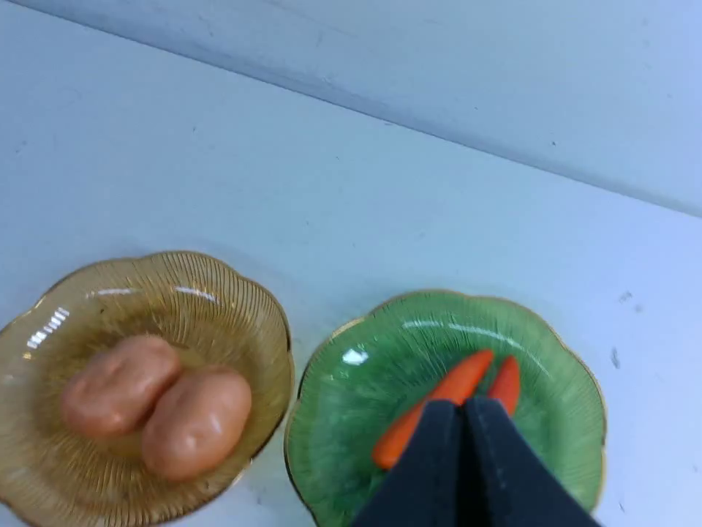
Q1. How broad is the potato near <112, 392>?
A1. 6.3 cm

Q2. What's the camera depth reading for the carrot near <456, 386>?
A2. 54.7 cm

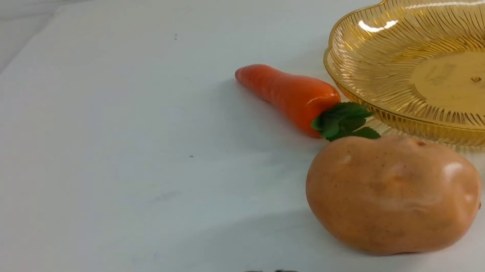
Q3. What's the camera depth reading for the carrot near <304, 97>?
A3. 35.0 cm

